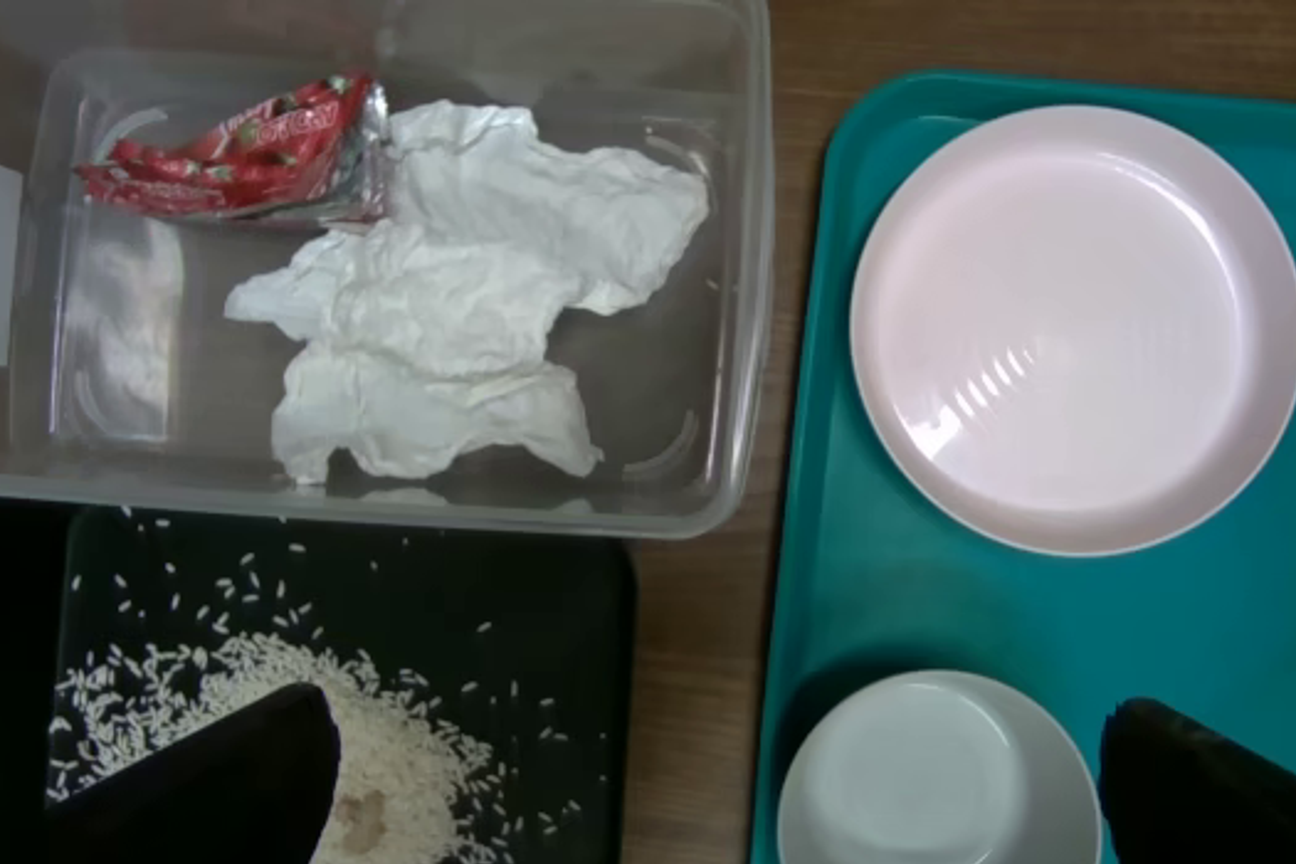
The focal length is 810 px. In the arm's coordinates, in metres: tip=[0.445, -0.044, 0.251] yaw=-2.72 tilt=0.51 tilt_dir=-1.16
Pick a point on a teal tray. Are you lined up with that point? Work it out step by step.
Teal tray: at (1183, 625)
Going straight down, the gripper lands at: (718, 555)
Gap right in the picture ≈ 0.202 m
Gap up in the picture ≈ -0.029 m
Picture right, in the arm's axes = (cos(yaw), sin(yaw)) = (cos(-2.72), sin(-2.72)) = (-0.912, -0.409)
Picture up, in the arm's axes = (-sin(yaw), cos(yaw)) = (0.409, -0.912)
Move = gap right × picture right + gap up × picture up = 0.202 × (-0.912, -0.409) + (-0.029) × (0.409, -0.912) = (-0.196, -0.056) m
Goal = tip + move = (0.445, -0.044) + (-0.196, -0.056) = (0.249, -0.100) m
Distance to move = √((-0.196)² + (-0.056)²) = 0.204 m
Lined up (within 0.02 m)? 0.204 ≥ 0.02, so no
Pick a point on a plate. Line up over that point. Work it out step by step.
Plate: at (1080, 292)
Going straight down, the gripper lands at: (718, 555)
Gap right in the picture ≈ 0.156 m
Gap up in the picture ≈ 0.115 m
Picture right, in the arm's axes = (cos(yaw), sin(yaw)) = (cos(-2.72), sin(-2.72)) = (-0.912, -0.409)
Picture up, in the arm's axes = (-sin(yaw), cos(yaw)) = (0.409, -0.912)
Move = gap right × picture right + gap up × picture up = 0.156 × (-0.912, -0.409) + 0.115 × (0.409, -0.912) = (-0.095, -0.169) m
Goal = tip + move = (0.445, -0.044) + (-0.095, -0.169) = (0.350, -0.213) m
Distance to move = √((-0.095)² + (-0.169)²) = 0.194 m
Already lined up (within 0.02 m)? 0.194 ≥ 0.02, so no
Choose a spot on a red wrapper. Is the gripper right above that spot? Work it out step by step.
Red wrapper: at (280, 169)
Going straight down, the gripper lands at: (718, 555)
Gap right in the picture ≈ -0.176 m
Gap up in the picture ≈ 0.156 m
Picture right, in the arm's axes = (cos(yaw), sin(yaw)) = (cos(-2.72), sin(-2.72)) = (-0.912, -0.409)
Picture up, in the arm's axes = (-sin(yaw), cos(yaw)) = (0.409, -0.912)
Move = gap right × picture right + gap up × picture up = -0.176 × (-0.912, -0.409) + 0.156 × (0.409, -0.912) = (0.224, -0.070) m
Goal = tip + move = (0.445, -0.044) + (0.224, -0.070) = (0.669, -0.114) m
Distance to move = √(0.224² + (-0.070)²) = 0.235 m
Lined up (within 0.02 m)? 0.235 ≥ 0.02, so no
